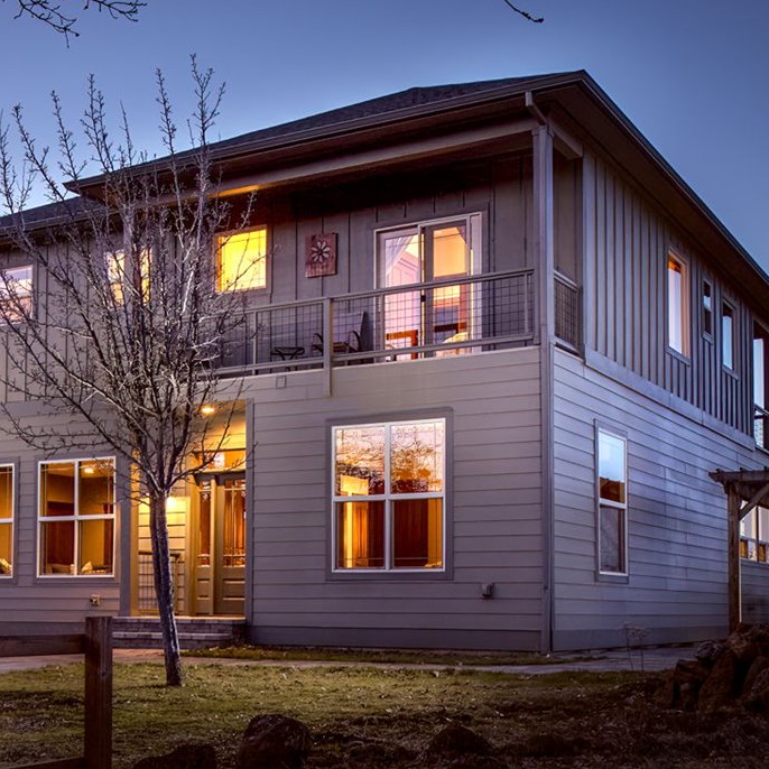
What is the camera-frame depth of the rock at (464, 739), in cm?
609.4
